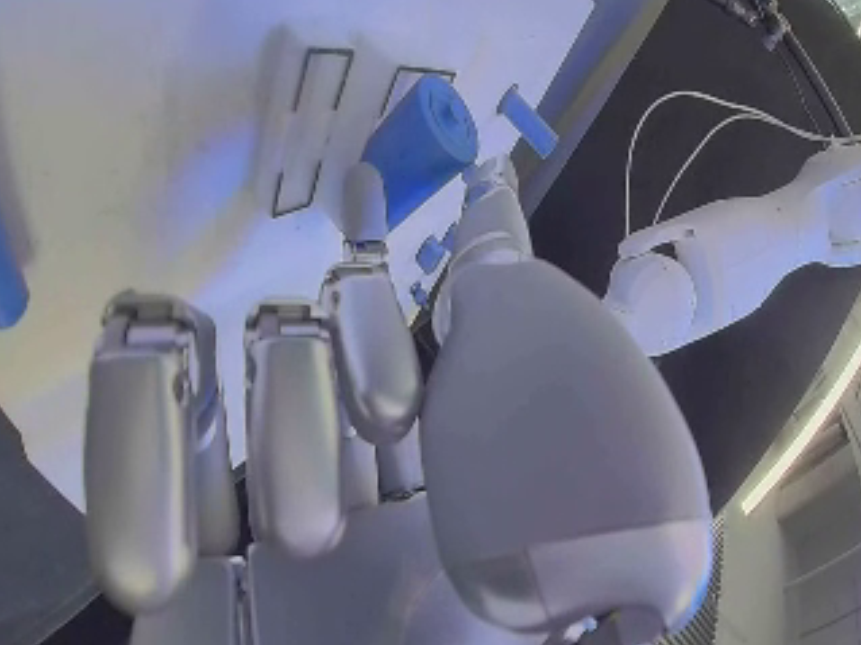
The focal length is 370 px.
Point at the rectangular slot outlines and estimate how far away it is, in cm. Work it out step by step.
Pixel: (314, 114)
Edge pixels: (283, 214), (330, 51)
Size in pixels = √((330 − 283)² + (214 − 51)²) = 170 px
Actual size ≈ 5.5 cm
Depth = focal length × actual size / size in pixels = 370 × 5.5 / 170 = 12.0 cm
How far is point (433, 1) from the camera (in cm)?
13.7
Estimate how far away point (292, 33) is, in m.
0.100
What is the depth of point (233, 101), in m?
0.098
